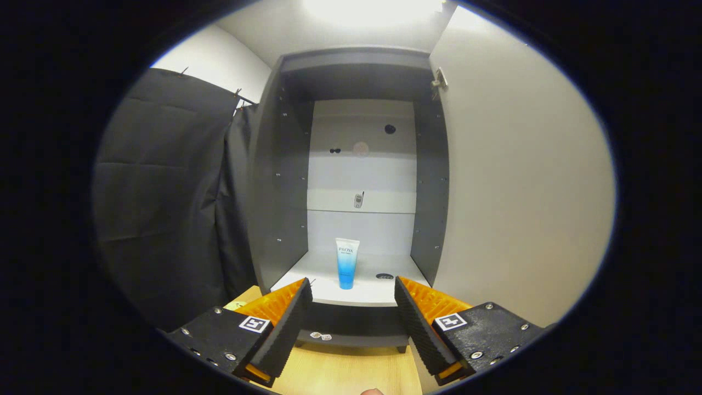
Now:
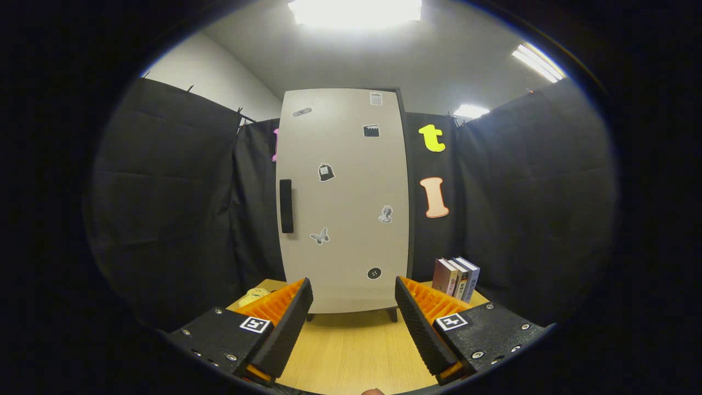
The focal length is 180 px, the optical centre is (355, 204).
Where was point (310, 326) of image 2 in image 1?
[302, 350]
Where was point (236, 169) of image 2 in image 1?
[226, 156]
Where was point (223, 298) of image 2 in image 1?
[209, 302]
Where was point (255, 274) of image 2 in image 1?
[242, 277]
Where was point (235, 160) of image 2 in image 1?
[226, 145]
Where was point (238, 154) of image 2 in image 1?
[230, 138]
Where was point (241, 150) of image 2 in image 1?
[234, 134]
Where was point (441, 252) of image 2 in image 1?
hidden
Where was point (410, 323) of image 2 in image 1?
on the gripper
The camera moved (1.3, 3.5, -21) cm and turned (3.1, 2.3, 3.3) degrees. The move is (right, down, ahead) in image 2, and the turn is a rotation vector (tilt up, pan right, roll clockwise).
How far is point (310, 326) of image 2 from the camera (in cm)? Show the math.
Same point in image 1: (302, 350)
Lens distortion: too large to triangulate
Estimated depth: about 51.4 cm
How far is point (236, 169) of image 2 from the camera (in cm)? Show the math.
Same point in image 1: (226, 156)
Lens distortion: too large to triangulate
Estimated depth: about 100.3 cm
